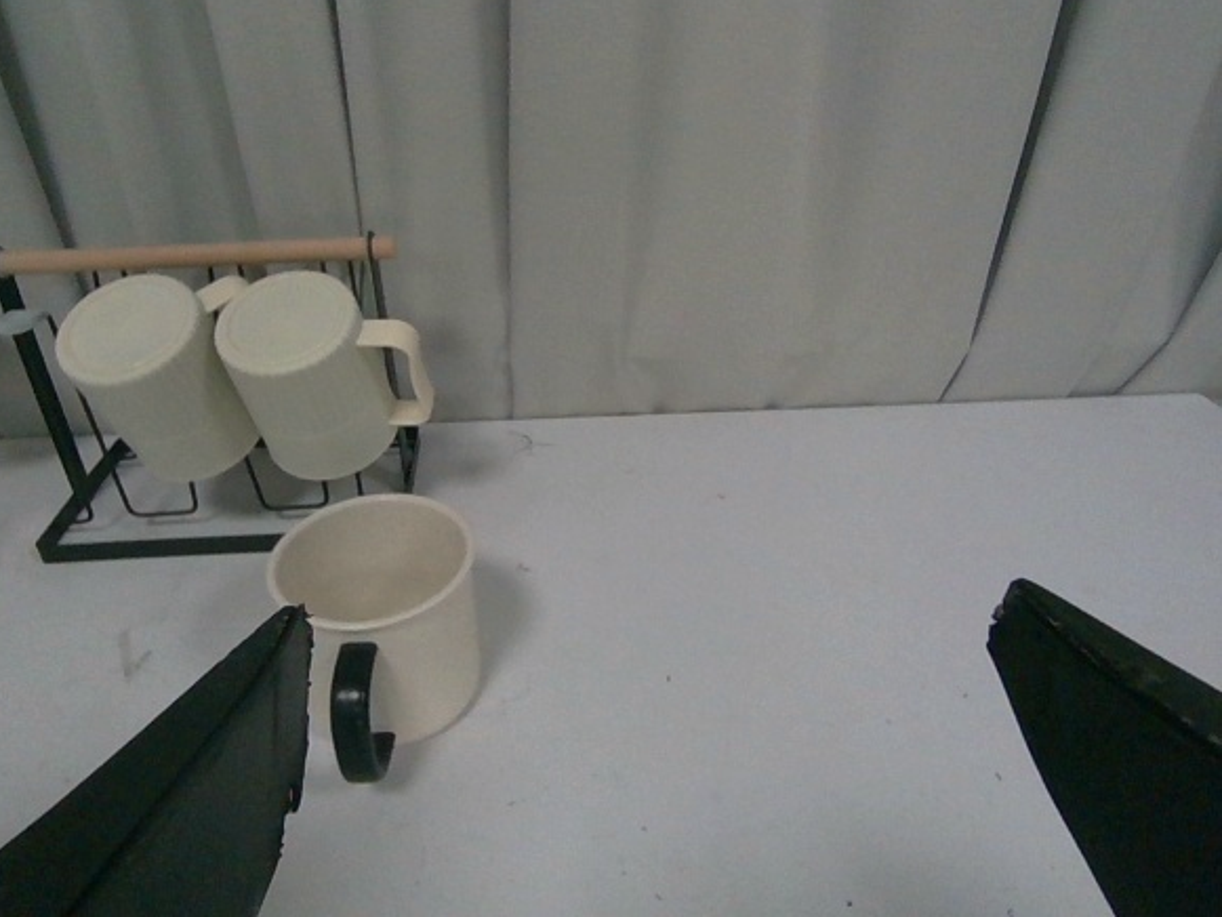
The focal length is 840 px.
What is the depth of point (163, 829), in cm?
6.8
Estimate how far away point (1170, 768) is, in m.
0.074
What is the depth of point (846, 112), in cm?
50.4
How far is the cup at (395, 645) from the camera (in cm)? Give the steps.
Physical size ~ 12.1 cm
Opposite edges: (349, 499), (425, 738)
Size in the image = sqrt((425 - 349)**2 + (738 - 499)**2) = 251 px
Depth = focal length * physical size / size in the image = 840 * 12.1 / 251 = 40.5 cm
